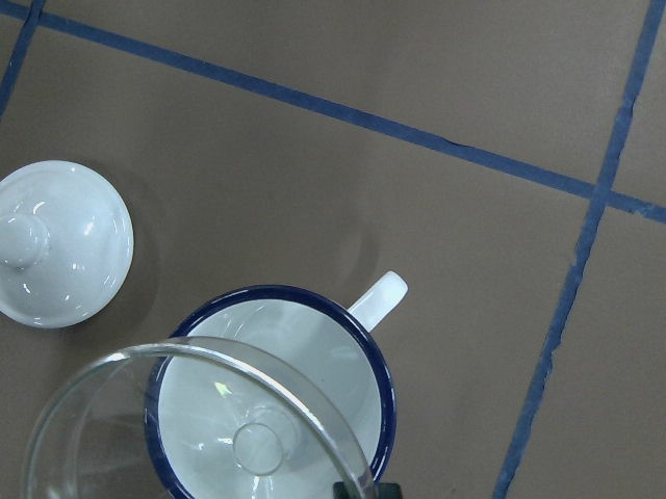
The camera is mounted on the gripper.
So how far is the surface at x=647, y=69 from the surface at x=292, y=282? 26.2 cm
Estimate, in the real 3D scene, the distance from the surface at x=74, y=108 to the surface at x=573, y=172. 32.9 cm
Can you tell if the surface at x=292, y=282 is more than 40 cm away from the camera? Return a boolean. false
